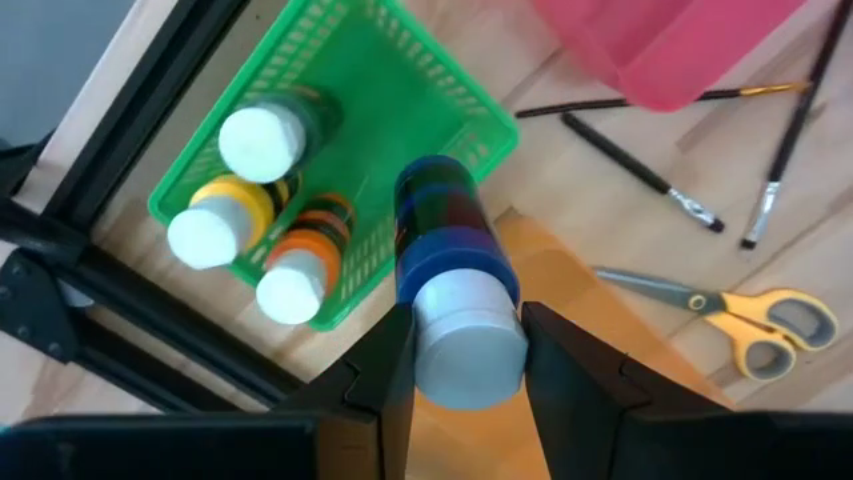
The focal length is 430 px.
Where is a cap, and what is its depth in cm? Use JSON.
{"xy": [261, 132], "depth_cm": 15.5}
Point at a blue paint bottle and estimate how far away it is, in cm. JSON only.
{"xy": [457, 282], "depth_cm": 10.2}
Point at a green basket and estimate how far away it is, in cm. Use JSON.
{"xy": [351, 47], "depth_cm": 23.2}
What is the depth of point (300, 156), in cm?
17.2
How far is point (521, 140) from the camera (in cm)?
25.9
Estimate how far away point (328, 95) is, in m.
0.241
